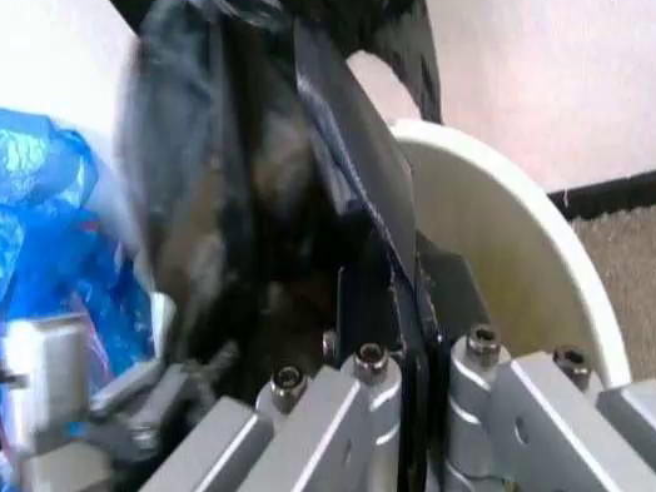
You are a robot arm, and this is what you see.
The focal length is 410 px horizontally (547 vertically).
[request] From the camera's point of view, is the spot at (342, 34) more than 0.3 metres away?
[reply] yes
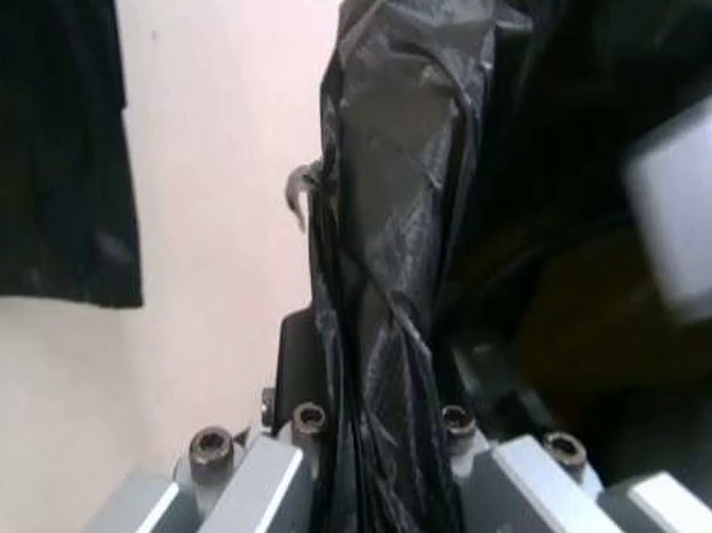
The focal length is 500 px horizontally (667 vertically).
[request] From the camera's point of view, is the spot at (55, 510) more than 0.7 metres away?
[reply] no
